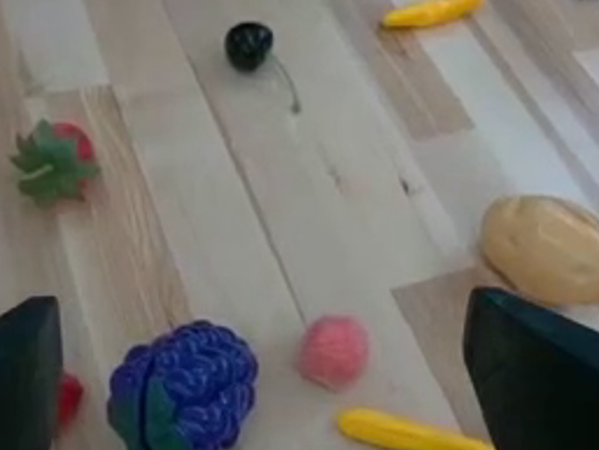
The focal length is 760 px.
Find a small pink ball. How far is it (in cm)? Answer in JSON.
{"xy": [336, 341], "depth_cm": 29.2}
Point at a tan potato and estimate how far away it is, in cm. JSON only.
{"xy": [548, 245], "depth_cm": 31.4}
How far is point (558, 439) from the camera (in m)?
0.084
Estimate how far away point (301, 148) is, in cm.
37.4
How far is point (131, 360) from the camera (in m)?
0.262
